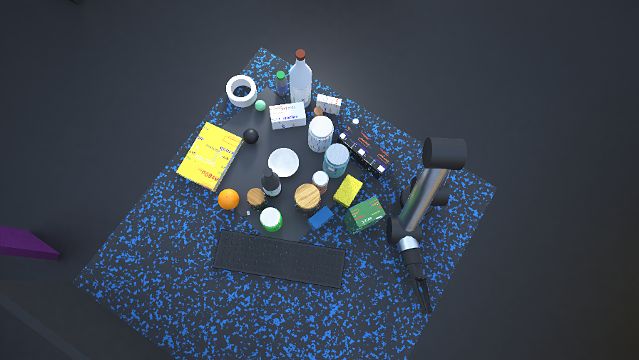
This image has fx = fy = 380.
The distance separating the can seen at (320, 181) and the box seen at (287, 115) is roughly 0.3 metres.
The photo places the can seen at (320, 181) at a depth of 1.2 metres.
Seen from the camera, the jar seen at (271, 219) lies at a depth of 1.2 metres.
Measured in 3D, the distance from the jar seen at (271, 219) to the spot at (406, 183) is 0.5 metres.
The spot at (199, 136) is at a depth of 1.4 metres.
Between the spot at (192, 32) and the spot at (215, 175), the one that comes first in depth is the spot at (215, 175).
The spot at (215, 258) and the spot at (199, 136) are 0.4 metres apart.
